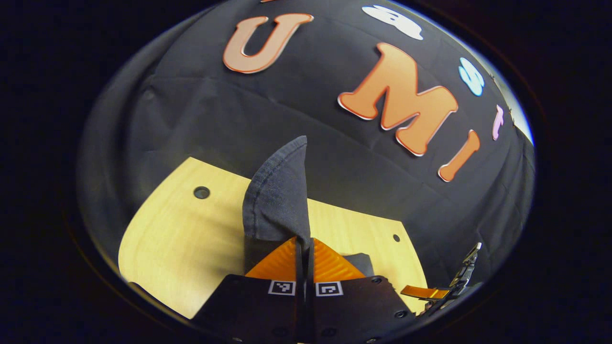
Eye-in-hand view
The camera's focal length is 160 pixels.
Q1. Compared with point (177, 173), is the table near (191, 238) farther from the camera?
A1. No.

Q2. camera to point (242, 145) distance pls
No need to be exact.
A2. Approx. 48 cm.

Q3. Going by depth from the camera, is point (377, 240) the nearer one relative to the jeans near (279, 200)?
A3. No.

